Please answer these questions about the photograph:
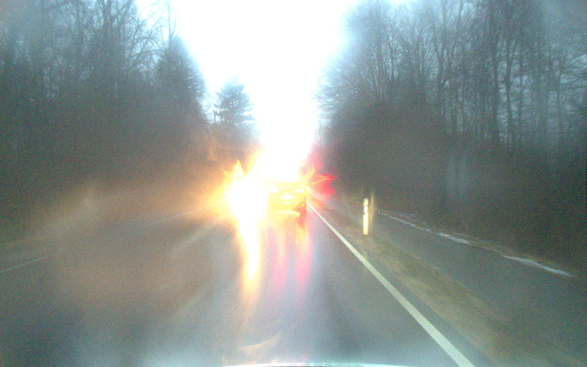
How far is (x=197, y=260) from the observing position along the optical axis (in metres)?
9.50

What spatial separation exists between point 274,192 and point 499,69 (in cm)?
1085

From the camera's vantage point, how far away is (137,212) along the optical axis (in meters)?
32.5

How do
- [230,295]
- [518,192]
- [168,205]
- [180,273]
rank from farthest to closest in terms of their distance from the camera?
1. [168,205]
2. [518,192]
3. [180,273]
4. [230,295]

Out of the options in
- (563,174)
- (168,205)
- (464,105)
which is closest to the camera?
(563,174)

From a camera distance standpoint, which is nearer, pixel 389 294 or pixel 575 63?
pixel 389 294

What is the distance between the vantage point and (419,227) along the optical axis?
20535 mm

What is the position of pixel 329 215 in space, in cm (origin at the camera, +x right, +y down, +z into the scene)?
(133, 140, 2094)

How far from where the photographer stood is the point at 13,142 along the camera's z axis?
24344 mm

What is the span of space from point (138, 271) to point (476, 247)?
28.8ft

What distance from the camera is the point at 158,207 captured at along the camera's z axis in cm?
3821

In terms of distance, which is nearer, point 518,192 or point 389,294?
point 389,294

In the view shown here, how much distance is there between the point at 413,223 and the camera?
21.2 meters

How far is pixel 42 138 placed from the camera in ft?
80.4

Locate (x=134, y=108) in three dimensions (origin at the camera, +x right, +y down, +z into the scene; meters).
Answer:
(-12.71, -5.33, 38.22)

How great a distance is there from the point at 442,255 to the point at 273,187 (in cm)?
1072

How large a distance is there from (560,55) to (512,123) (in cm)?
365

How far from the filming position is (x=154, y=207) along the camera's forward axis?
125ft

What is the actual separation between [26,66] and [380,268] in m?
22.0

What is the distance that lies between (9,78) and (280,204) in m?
19.9

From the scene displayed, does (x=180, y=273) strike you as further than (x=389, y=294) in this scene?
Yes

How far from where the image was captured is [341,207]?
15154mm

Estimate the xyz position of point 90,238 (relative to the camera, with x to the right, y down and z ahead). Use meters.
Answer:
(-6.03, 1.60, 14.30)
